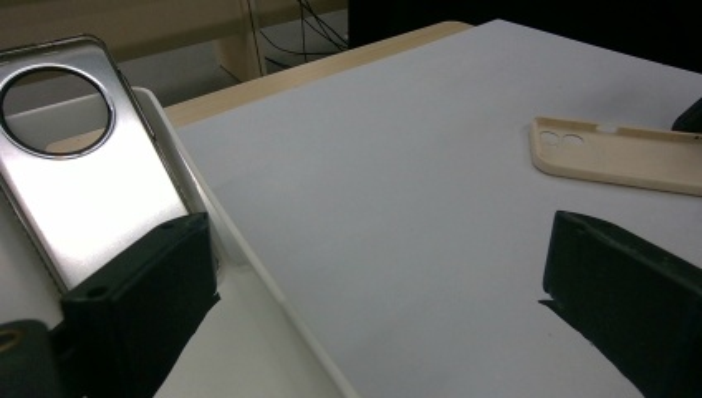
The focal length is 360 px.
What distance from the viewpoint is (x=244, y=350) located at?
198 millimetres

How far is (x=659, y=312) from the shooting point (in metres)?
0.06

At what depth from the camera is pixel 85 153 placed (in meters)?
0.21

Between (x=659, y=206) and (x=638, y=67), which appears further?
(x=638, y=67)

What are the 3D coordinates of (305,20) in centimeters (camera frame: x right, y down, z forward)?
(-23.1, -91.6, 183.7)

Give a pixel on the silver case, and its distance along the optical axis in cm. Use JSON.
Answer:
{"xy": [85, 189], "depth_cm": 20.9}

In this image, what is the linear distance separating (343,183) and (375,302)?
0.376 feet

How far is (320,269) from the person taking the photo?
23.7 centimetres

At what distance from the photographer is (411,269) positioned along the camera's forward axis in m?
0.24

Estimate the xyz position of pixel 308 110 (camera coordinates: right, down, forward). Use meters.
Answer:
(-0.046, -0.098, 0.394)

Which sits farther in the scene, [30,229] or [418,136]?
[418,136]

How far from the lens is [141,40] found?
1404 millimetres

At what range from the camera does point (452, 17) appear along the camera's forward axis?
127.9cm

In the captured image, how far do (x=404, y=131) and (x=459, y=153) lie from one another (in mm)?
60

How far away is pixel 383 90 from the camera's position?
426 millimetres

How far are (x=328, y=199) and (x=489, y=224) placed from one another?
0.405ft

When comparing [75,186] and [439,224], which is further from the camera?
[439,224]

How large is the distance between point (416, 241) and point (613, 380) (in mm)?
131
